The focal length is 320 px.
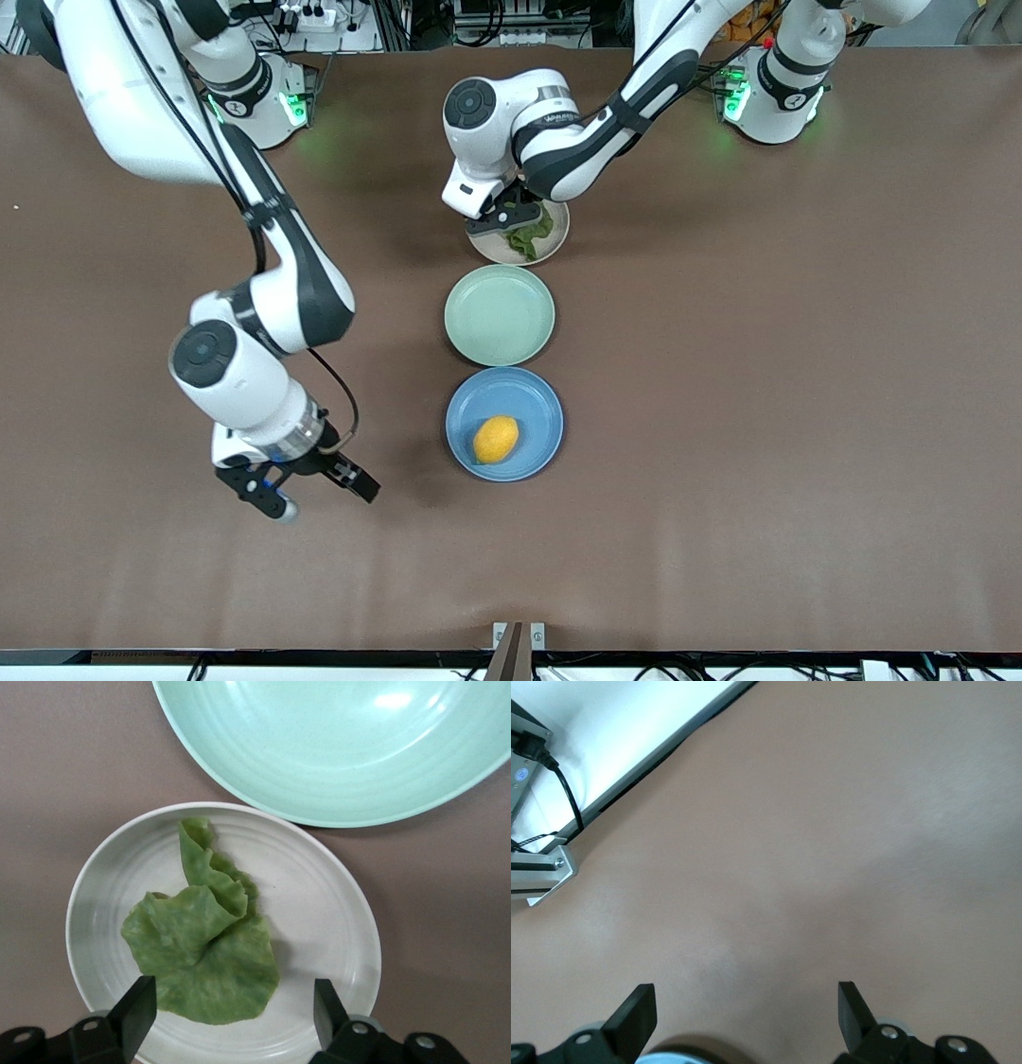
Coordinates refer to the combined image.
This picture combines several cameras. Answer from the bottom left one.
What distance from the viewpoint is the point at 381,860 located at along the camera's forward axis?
18.8cm

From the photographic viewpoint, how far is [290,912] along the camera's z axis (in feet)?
0.662

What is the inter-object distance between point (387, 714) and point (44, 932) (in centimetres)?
26.8

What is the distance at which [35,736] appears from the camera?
0.197m

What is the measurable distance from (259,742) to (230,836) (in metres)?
0.055

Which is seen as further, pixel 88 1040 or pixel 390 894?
pixel 390 894

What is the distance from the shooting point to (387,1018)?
21.4 centimetres

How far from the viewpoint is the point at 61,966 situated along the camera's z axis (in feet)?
0.792

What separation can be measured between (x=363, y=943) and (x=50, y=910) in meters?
0.217

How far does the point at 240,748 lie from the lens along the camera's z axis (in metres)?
0.174

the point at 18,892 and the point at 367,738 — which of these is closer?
the point at 367,738

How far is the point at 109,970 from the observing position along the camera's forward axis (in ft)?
0.730

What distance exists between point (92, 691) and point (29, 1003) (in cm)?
24.1

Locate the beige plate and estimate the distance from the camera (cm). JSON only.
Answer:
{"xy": [335, 915], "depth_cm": 19.5}

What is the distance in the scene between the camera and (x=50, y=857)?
0.218 metres

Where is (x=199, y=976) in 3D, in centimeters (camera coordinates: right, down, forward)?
(-3.8, 7.0, 21.3)

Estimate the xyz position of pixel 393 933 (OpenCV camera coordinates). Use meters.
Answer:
(0.087, 0.038, 0.198)

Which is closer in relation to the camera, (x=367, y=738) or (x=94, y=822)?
(x=367, y=738)
